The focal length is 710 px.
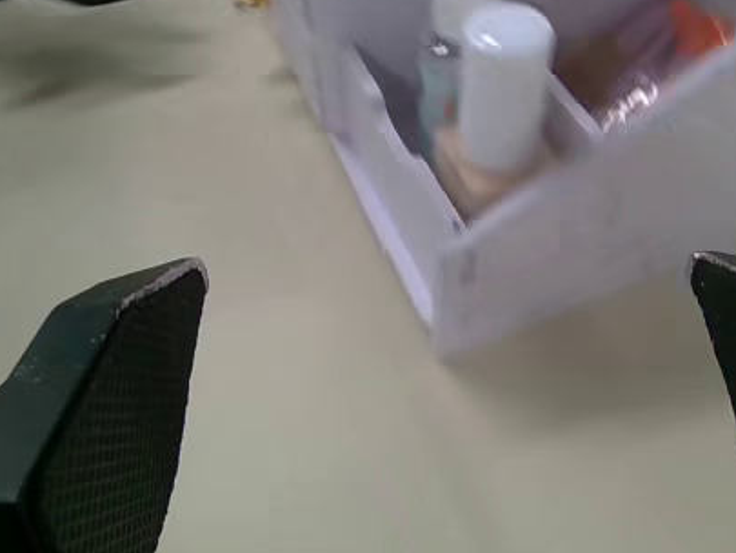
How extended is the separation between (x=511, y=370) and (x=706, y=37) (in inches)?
6.49

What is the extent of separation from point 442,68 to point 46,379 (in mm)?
188

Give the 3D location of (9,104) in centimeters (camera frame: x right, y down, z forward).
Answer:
(-18.0, -8.7, 35.9)

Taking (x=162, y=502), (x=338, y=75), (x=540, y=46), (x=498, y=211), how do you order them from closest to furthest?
(x=162, y=502)
(x=540, y=46)
(x=498, y=211)
(x=338, y=75)

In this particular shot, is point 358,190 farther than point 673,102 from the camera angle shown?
Yes

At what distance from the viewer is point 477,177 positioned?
0.716 ft

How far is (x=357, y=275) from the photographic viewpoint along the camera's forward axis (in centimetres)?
29.1

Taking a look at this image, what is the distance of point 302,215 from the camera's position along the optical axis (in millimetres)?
309

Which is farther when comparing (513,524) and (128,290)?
(513,524)

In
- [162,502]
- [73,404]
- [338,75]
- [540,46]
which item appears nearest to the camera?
[73,404]

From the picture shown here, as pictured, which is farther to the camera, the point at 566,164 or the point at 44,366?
the point at 566,164

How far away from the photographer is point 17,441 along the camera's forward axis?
6.1 cm

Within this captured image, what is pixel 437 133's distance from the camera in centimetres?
23.5

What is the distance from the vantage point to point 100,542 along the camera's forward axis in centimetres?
6.9

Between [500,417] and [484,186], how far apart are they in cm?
8.6

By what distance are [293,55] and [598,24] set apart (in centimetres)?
14.0

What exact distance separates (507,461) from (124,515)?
0.19 m

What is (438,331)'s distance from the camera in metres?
0.25

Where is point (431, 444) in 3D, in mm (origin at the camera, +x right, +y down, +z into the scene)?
(22, 57, 251)

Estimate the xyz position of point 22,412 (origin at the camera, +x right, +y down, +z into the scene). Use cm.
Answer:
(-3.0, 1.2, 6.4)

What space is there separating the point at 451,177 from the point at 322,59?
88mm

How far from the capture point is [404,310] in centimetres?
28.1

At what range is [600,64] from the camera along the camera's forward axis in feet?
1.00
